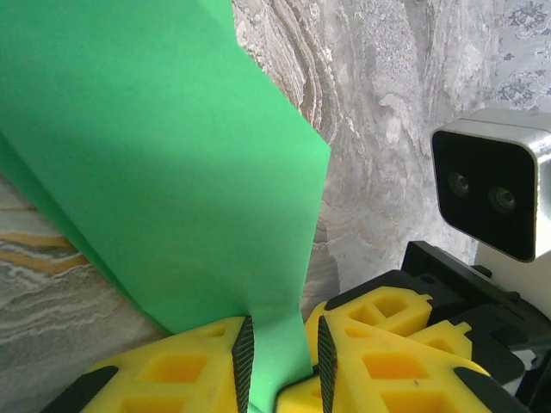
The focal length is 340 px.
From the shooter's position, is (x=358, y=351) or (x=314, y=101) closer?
(x=358, y=351)

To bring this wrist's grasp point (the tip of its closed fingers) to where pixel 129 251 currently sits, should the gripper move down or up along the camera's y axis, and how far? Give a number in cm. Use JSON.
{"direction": "up", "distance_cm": 2.6}

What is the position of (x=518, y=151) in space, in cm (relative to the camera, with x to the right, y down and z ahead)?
(6.9, -1.6, 9.6)

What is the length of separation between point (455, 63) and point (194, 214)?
0.311 m

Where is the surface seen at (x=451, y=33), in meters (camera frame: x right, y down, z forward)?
(0.140, -0.141, 0.272)

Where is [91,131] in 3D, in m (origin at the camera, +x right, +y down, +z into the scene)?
(-0.031, -0.012, 0.055)

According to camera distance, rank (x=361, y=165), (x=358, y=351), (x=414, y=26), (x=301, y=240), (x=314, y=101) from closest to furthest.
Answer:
(x=358, y=351) < (x=301, y=240) < (x=314, y=101) < (x=361, y=165) < (x=414, y=26)

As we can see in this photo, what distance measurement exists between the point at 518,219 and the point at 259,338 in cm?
8.9

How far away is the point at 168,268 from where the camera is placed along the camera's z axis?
0.071 m

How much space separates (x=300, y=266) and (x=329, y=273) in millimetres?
59

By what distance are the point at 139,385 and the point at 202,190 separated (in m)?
0.037

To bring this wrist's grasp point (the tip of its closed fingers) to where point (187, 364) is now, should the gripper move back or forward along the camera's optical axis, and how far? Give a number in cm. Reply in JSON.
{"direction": "back", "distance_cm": 2.2}

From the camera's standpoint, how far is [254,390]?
0.345ft

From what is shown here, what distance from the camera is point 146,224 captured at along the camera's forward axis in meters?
0.065

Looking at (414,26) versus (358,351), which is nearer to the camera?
(358,351)

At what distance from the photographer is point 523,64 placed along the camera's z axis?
1.730ft

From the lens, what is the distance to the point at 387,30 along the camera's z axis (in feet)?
0.543

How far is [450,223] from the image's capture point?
5.37 inches

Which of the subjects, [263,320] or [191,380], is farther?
[263,320]

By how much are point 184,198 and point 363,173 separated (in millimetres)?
116

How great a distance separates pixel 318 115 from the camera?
0.408 feet

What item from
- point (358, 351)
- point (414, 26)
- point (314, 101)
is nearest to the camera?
point (358, 351)

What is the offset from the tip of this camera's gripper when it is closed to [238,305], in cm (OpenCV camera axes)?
(-1.2, -0.9, -0.6)

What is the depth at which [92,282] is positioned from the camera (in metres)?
0.066

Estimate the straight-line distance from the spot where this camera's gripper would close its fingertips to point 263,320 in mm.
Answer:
8

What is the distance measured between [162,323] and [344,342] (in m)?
0.042

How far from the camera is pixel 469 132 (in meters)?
0.110
